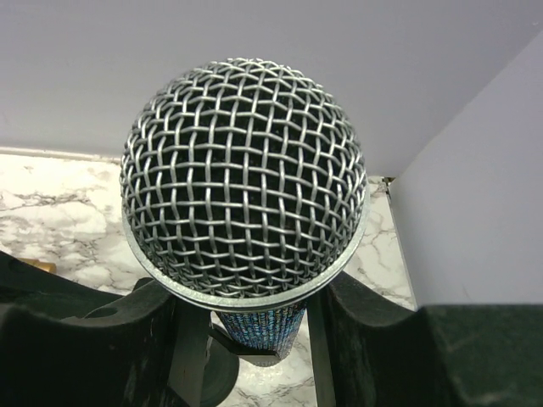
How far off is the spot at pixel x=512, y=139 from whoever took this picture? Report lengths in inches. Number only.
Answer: 17.2
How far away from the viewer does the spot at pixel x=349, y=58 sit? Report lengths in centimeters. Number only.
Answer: 42.6
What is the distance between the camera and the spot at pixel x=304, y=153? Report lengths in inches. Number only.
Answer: 2.7
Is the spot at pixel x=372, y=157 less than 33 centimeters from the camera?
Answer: no
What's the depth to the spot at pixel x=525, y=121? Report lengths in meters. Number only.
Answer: 0.420
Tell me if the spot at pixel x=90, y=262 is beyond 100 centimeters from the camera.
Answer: no
